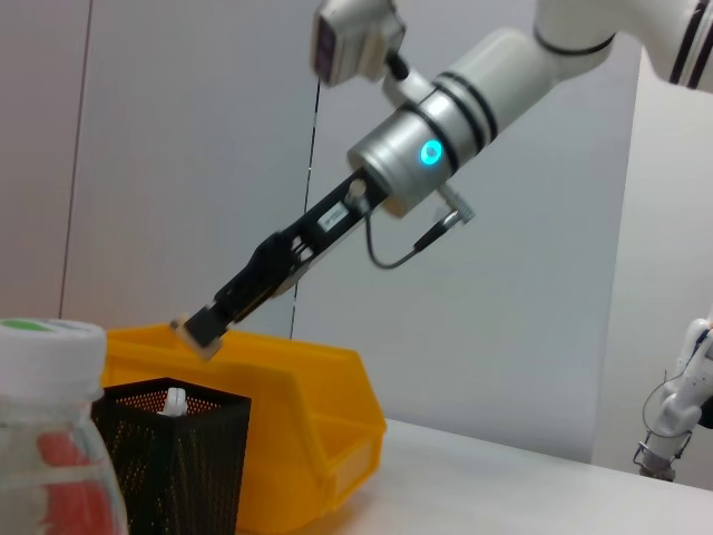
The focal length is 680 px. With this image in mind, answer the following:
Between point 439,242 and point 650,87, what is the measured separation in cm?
192.5

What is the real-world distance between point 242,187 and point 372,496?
384mm

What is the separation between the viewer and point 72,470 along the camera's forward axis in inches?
7.73

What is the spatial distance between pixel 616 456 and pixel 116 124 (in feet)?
7.554

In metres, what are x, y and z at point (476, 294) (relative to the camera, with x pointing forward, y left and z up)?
(0.855, -0.160, -0.030)

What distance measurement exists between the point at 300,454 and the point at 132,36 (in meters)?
0.397

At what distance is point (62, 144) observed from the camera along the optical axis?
55.3 centimetres

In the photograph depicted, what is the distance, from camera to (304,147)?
36.07 inches

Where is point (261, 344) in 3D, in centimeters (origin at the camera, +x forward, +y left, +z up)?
(61.6, 8.0, -6.7)

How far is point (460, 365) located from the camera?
2.820 feet

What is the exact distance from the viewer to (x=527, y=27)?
2.758 feet

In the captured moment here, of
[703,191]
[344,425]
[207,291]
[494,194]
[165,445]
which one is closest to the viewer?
[165,445]

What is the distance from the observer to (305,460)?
1.526 ft

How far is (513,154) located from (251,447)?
528 millimetres

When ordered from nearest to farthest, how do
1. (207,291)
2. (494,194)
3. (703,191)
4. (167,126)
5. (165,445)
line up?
(165,445) → (167,126) → (207,291) → (494,194) → (703,191)

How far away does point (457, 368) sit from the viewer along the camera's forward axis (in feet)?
2.824

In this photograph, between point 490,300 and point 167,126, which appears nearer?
point 167,126

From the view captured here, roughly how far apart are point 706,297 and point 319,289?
6.343 feet

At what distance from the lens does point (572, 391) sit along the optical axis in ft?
2.672

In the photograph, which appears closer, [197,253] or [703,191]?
[197,253]

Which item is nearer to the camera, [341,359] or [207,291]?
[341,359]

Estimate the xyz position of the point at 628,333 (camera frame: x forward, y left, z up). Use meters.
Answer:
(2.433, -0.994, -0.224)

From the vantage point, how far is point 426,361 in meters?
0.875
